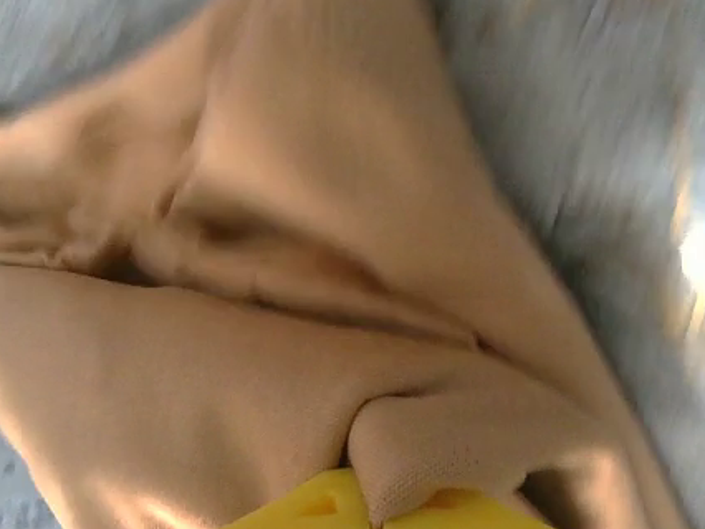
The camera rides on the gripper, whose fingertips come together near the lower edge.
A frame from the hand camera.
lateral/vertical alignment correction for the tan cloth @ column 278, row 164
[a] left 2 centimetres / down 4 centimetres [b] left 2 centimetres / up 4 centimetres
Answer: b
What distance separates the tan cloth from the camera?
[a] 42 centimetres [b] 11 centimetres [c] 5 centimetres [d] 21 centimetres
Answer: b
